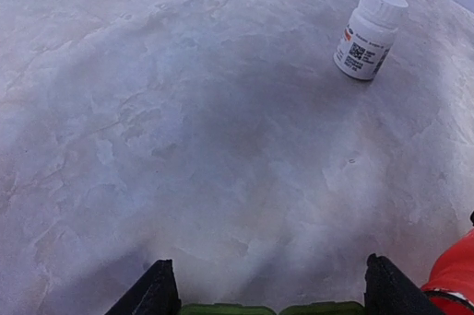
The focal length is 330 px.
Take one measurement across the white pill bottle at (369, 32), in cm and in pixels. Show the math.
Real size ~ 3.1 cm
Opposite edges: (348, 23), (392, 43)
Size in the image = sqrt((392 - 348)**2 + (43 - 23)**2) = 48 px
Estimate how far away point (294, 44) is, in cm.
22.5
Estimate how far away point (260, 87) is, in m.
0.185
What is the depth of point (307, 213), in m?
0.136
